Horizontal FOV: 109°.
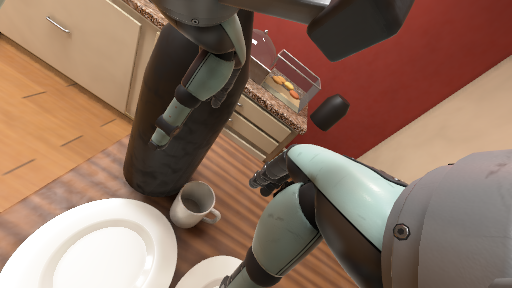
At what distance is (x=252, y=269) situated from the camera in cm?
9.6

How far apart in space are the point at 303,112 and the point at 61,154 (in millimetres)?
1645

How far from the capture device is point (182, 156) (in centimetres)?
39.0

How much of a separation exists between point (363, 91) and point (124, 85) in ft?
7.199

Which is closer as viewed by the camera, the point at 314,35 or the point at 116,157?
the point at 314,35

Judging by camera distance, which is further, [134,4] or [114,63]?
[114,63]

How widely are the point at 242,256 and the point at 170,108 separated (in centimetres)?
49.9

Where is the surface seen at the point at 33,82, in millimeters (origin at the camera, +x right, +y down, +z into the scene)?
(-1651, -456, 1374)

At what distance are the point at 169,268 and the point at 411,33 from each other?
2.323 meters

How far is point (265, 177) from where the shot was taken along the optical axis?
0.177 meters

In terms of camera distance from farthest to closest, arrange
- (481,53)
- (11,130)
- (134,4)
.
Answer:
(481,53) > (11,130) > (134,4)

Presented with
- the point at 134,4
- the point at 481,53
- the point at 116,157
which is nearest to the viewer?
the point at 116,157

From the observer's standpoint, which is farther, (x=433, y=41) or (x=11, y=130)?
(x=433, y=41)

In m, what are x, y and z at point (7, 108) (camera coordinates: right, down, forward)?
(-1.590, -0.227, 1.185)

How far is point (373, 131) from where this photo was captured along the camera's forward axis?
7.082 ft

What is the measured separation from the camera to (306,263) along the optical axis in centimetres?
62.0

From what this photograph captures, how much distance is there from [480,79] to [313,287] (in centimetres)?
232.2

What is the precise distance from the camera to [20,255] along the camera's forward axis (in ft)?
1.000

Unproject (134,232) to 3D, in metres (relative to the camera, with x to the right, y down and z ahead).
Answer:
(-0.273, 0.199, 0.416)

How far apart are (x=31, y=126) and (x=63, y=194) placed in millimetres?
1328

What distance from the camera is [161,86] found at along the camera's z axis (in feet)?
0.958

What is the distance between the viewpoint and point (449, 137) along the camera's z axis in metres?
1.556

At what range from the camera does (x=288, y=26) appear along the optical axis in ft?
5.959
